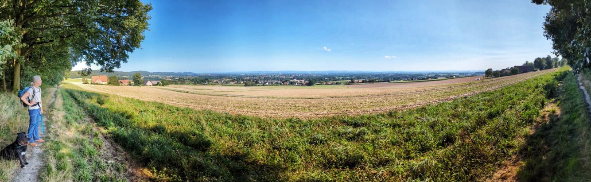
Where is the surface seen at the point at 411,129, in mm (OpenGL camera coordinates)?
(4856, -1590, -8839)

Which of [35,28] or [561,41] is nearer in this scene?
[35,28]

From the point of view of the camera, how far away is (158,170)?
5729 millimetres

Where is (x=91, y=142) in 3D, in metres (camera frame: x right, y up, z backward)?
(-6.39, -1.63, -6.67)

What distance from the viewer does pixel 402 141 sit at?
7.72 meters

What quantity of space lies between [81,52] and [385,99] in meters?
28.4

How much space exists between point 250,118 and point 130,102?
1337 cm

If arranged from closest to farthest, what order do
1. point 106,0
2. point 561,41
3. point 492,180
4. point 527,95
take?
point 492,180
point 106,0
point 527,95
point 561,41

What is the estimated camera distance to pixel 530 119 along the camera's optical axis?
28.3ft

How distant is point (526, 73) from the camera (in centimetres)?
6110

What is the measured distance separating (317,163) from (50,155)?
668 centimetres

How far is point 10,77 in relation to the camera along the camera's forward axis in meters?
18.6

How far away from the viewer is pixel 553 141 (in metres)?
6.20

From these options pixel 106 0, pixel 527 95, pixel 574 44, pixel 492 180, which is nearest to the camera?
pixel 492 180

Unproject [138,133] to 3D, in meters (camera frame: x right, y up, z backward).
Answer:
(-6.12, -1.66, -8.30)

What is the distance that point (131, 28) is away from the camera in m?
14.2

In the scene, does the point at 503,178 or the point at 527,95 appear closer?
the point at 503,178

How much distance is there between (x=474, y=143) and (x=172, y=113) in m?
15.9

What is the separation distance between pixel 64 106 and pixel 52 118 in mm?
4956

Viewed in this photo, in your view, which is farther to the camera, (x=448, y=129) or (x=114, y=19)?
(x=114, y=19)

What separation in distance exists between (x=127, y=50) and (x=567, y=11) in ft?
106

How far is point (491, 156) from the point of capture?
6022 millimetres

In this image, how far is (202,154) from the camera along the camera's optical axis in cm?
700
